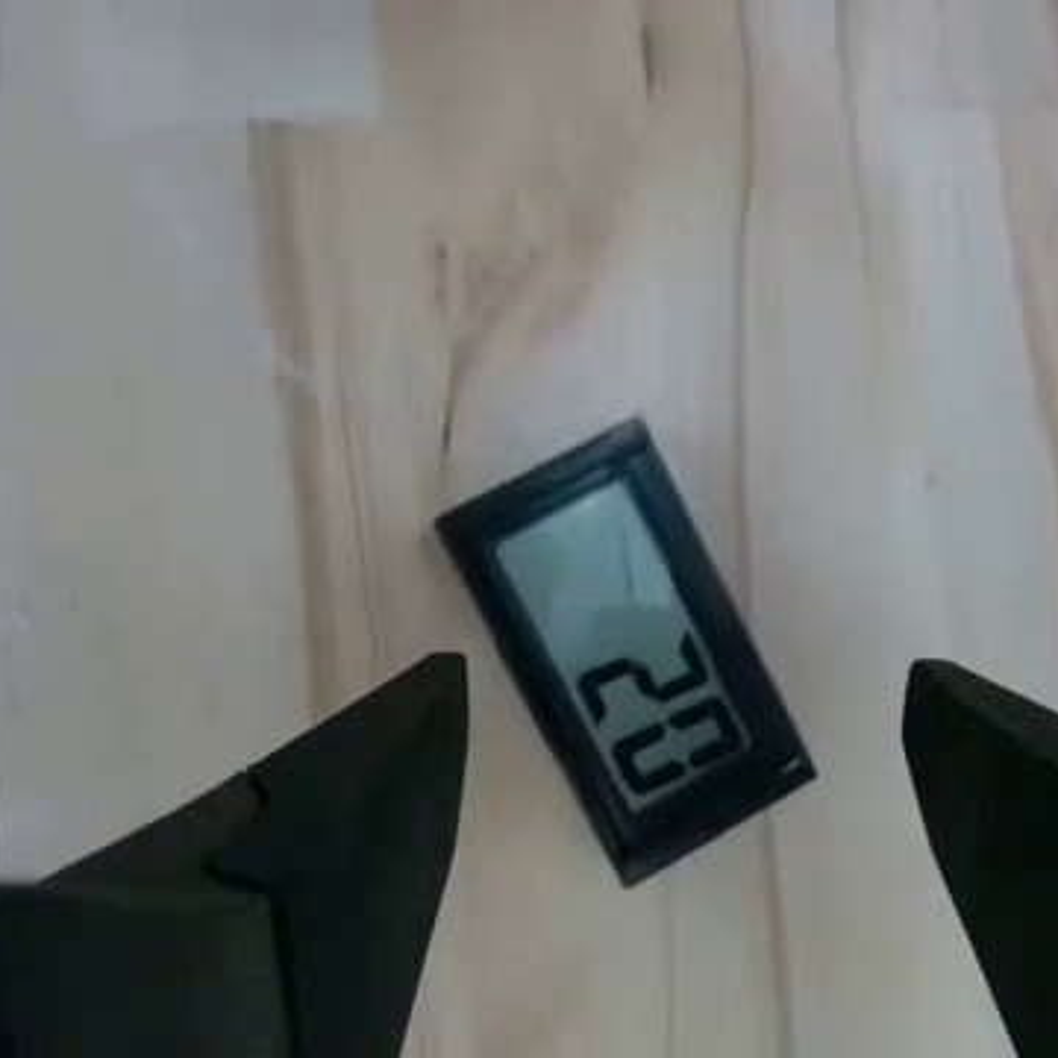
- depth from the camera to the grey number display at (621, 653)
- about 5.7in
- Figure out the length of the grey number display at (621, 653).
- about 2.5in
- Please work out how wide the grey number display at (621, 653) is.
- about 1.4in
